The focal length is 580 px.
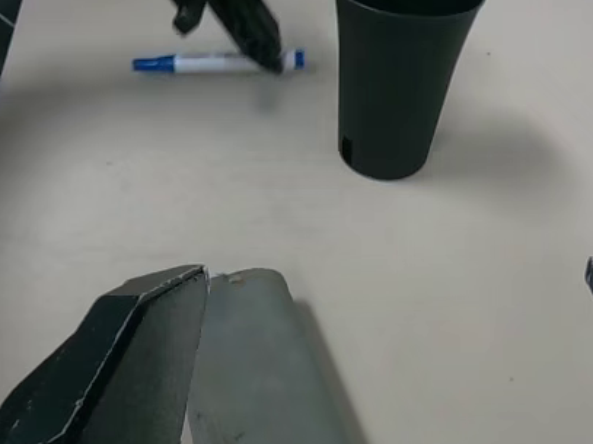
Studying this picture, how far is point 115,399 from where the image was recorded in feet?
0.220

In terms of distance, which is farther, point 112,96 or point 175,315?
point 112,96

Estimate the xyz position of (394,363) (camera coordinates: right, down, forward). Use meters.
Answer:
(0.046, 0.066, 0.267)

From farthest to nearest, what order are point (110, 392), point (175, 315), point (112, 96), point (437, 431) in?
1. point (112, 96)
2. point (437, 431)
3. point (175, 315)
4. point (110, 392)

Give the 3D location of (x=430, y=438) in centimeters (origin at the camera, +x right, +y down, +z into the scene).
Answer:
(5.7, 9.3, 24.2)

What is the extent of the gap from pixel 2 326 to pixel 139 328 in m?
0.235

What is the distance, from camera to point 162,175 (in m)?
0.351

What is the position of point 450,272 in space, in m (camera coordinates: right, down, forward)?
(0.083, 0.028, 0.304)

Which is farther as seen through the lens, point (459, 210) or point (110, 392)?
point (459, 210)

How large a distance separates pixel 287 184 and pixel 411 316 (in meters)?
0.114

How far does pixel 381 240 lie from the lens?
1.043ft

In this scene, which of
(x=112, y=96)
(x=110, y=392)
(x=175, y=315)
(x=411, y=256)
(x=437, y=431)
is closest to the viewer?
(x=110, y=392)

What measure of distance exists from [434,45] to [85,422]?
260 millimetres

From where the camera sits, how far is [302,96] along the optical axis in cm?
41.0

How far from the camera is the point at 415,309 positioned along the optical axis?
28.7 cm

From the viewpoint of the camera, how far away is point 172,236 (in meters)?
0.315

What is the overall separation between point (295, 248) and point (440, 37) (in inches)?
5.19

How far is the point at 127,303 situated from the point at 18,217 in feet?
0.913

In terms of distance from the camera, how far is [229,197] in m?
0.338

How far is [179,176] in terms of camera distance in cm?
35.0

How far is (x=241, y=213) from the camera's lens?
32.9cm

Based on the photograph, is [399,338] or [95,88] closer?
[399,338]

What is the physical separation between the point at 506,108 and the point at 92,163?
284mm
